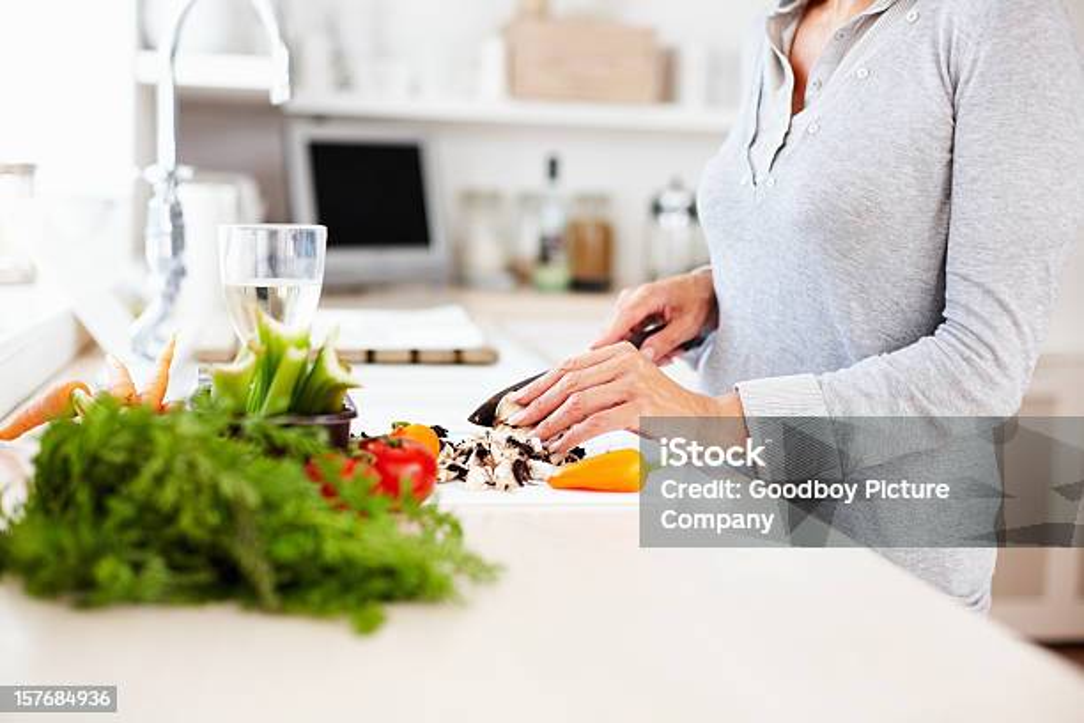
Q1. I need to know which is nearer the camera, the dark bowl seen at x=326, y=422 or the glass of water seen at x=271, y=273.
A1. the dark bowl

Q2. quick check: the knife seen at x=634, y=339 or the red tomato seen at x=401, y=466 closer to cam?
A2. the red tomato

Q3. What's the straight distance from the glass of water seen at x=271, y=273 over to the dark bowl seen at x=326, y=422? I need it in m.
A3. approx. 0.27 metres

Q4. Quick one: the point at x=371, y=348 nearer the lens than the point at x=1056, y=179? True or false?
A4. false

Q5. Of the point at x=776, y=217 and the yellow bell pepper seen at x=604, y=474, is the latter farther from the camera? True or false?
A5. false

Q6. How far does the camera sit from the point at x=934, y=412? I need it in m.
A6. approx. 1.64 metres

Q7. Calculate the distance from the red tomato seen at x=401, y=466 to the point at x=1056, y=179. I need it in m.
A7. approx. 0.61 metres

